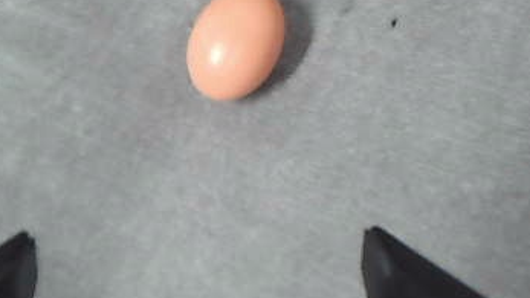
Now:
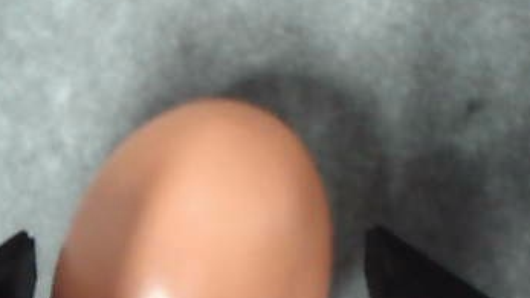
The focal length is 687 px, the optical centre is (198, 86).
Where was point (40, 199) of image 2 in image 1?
[181, 42]
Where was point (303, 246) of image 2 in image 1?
[272, 24]
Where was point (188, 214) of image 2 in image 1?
[236, 8]
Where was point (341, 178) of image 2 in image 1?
[296, 33]
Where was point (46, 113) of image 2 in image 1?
[188, 12]
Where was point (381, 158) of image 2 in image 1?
[312, 26]
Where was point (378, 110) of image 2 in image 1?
[313, 11]
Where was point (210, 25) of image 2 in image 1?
out of view
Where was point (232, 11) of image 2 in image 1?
out of view
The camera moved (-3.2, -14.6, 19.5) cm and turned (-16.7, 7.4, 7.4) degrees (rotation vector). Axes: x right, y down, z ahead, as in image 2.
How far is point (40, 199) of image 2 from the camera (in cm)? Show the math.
Same point in image 1: (181, 42)
Lens distortion: small
Without the rotation = (181, 42) rotated by (16.7, -7.4, -7.4) degrees = (67, -162)
Parallax in y = -162 − 199 = -361 px
Pixels from centre = -162 − 86 = -248 px
Depth = (focal length × move down − pixels from centre × move ahead) ÷ parallax = (687 × (-14.6) − (-248) × 19.5) ÷ (-361) = (-10030.2 − (-4836)) ÷ (-361) = -5194.2 ÷ (-361) = 14.4 cm
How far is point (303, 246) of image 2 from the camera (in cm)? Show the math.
Same point in image 1: (272, 24)
Lens distortion: small
Without the rotation = (272, 24) rotated by (16.7, -7.4, -7.4) degrees = (162, -192)
Parallax in y = -192 − 246 = -438 px
Pixels from centre = -192 − 86 = -278 px
Depth = (focal length × move down − pixels from centre × move ahead) ÷ parallax = (687 × (-14.6) − (-278) × 19.5) ÷ (-438) = (-10030.2 − (-5421)) ÷ (-438) = -4609.2 ÷ (-438) = 10.5 cm
